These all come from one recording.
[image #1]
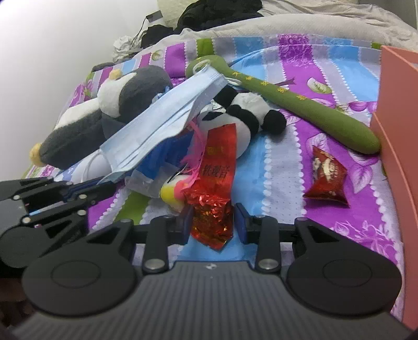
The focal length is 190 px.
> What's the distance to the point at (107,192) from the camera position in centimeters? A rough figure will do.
About 18cm
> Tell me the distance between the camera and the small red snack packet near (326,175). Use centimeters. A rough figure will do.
About 16cm
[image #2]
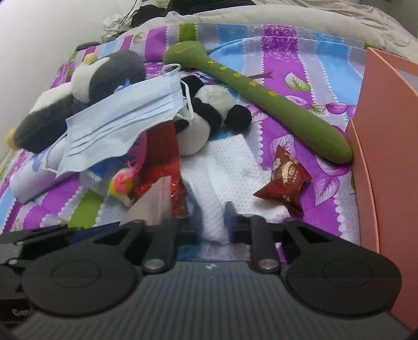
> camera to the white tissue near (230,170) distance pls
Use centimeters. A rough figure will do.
About 18cm
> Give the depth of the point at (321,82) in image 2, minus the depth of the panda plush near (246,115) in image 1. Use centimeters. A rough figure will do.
6cm
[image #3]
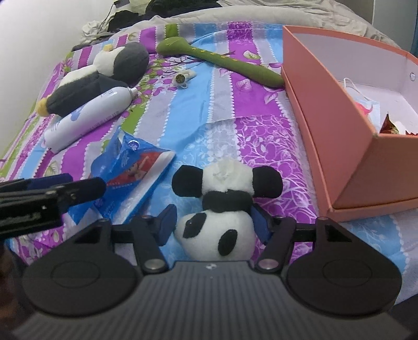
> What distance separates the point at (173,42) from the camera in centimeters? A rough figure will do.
About 50cm
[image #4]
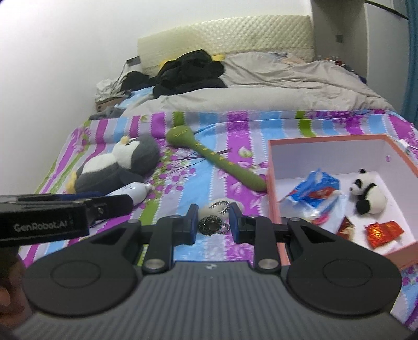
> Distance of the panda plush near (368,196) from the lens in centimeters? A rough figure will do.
About 31cm
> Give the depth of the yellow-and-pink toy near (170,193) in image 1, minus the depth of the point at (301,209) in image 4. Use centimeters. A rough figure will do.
-13cm
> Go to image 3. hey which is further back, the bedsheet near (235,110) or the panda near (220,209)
The bedsheet
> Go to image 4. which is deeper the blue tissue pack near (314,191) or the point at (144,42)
The point at (144,42)
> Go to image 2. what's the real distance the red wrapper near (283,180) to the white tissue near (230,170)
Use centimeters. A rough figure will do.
About 5cm
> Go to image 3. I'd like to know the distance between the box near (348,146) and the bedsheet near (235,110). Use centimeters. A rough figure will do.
About 22cm
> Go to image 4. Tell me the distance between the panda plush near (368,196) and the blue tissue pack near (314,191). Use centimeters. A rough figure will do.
About 14cm
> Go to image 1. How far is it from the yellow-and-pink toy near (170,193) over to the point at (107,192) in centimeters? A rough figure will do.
About 7cm
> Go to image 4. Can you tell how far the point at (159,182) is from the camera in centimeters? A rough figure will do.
About 55cm
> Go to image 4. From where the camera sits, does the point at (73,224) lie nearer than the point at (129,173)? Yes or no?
Yes
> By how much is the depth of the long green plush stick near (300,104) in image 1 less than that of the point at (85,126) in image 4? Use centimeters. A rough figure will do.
62cm
